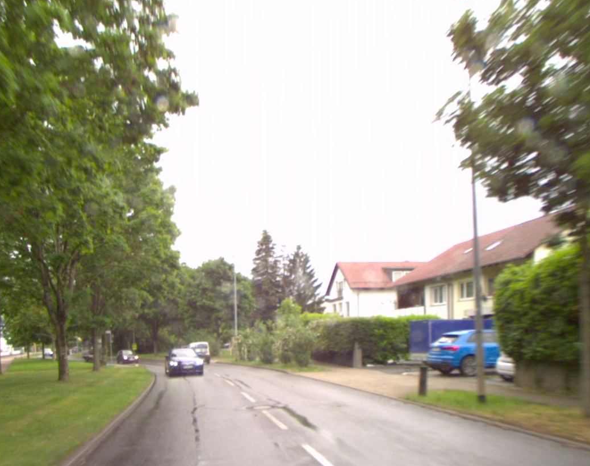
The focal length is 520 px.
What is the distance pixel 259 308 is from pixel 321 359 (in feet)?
122

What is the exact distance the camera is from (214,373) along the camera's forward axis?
26552mm

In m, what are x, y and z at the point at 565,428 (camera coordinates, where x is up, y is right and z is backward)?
(-2.96, 4.05, -7.87)

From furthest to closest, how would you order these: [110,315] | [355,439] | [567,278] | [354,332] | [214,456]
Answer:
1. [110,315]
2. [354,332]
3. [567,278]
4. [355,439]
5. [214,456]

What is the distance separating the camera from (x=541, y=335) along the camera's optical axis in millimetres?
12938

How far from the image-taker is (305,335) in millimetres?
26634

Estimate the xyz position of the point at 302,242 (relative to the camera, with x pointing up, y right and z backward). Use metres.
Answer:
(-1.46, 0.60, -71.94)

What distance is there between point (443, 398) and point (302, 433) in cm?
490

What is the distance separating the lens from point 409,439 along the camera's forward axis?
25.9 feet

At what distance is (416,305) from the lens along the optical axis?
4231cm

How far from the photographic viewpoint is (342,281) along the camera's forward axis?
62799 mm

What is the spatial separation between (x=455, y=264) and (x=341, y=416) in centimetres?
2871

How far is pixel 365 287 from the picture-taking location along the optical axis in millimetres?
58539

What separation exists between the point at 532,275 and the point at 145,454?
10078 millimetres

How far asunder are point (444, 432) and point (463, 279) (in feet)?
96.3

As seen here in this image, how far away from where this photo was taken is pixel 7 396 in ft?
46.5

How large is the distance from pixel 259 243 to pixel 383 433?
62.8 metres

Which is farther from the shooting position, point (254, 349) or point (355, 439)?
point (254, 349)

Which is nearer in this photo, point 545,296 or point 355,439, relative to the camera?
point 355,439

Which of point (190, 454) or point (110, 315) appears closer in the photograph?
point (190, 454)

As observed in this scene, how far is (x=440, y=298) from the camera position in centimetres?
3941

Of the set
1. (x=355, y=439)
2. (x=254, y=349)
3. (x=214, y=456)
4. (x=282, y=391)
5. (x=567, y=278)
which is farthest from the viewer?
(x=254, y=349)

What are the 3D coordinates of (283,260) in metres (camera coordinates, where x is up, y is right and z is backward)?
(-3.82, -1.84, -70.35)
